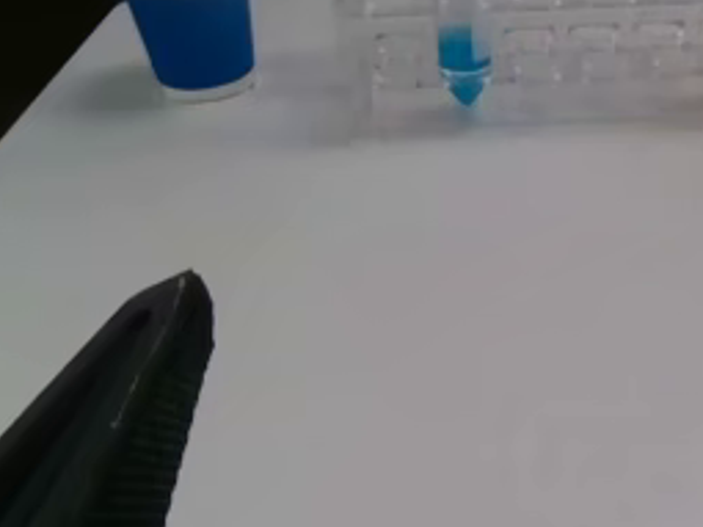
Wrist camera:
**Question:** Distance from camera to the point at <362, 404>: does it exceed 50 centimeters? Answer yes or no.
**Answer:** No.

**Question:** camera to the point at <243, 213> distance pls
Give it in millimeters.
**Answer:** Around 439 millimeters.

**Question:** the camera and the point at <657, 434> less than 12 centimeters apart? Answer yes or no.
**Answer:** No.

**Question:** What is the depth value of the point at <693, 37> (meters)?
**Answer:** Around 0.447 meters.

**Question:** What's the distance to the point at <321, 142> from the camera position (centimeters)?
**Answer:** Around 48.9 centimeters.

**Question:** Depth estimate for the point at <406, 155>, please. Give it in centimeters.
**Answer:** Around 46.7 centimeters.

